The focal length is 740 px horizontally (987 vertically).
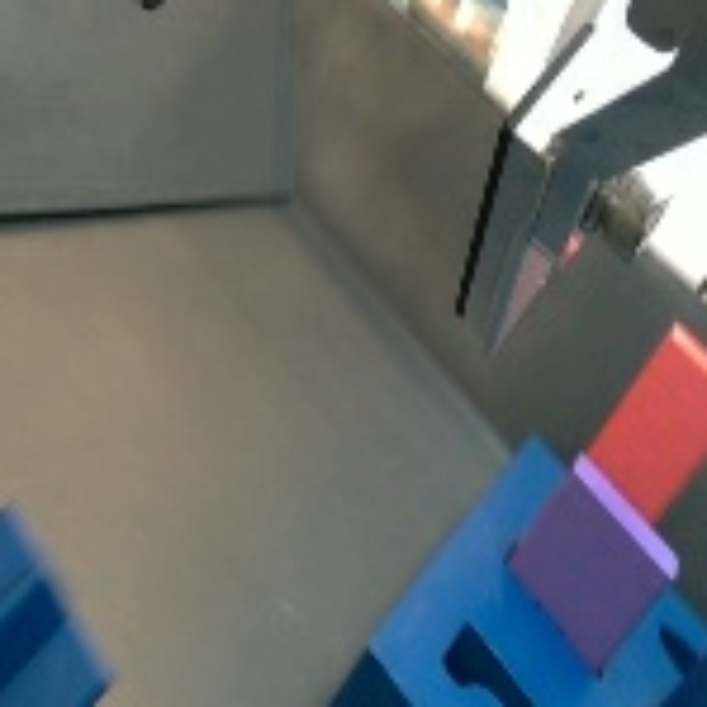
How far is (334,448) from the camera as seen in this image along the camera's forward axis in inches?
17.52

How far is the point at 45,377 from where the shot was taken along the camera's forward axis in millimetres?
342

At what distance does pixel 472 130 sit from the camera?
0.576 m

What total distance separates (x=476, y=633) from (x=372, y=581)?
0.077 metres

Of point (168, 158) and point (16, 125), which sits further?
point (168, 158)

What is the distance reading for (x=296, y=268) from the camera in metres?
0.555

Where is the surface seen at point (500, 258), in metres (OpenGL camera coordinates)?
(0.025, 0.013, -0.131)

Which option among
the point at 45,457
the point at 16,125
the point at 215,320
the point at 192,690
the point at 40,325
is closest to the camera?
the point at 192,690

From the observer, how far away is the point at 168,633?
300mm

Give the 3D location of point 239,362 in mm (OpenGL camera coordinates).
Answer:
(-68, -4, -441)

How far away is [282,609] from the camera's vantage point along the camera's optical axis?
1.130 ft

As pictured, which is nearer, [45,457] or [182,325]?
[45,457]

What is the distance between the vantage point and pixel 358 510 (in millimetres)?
422

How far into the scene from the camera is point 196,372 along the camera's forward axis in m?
0.411

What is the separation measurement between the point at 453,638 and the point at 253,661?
0.083 meters

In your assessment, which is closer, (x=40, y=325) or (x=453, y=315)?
(x=40, y=325)

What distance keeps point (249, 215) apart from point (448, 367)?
0.176 meters

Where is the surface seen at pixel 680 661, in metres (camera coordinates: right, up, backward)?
(0.177, -0.125, -0.433)

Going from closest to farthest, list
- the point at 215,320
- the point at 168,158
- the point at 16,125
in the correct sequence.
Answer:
the point at 16,125
the point at 215,320
the point at 168,158

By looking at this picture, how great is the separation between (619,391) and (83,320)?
367 millimetres

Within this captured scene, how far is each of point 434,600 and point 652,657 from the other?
0.472 feet

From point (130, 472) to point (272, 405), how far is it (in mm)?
111

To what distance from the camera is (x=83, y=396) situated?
0.349 meters
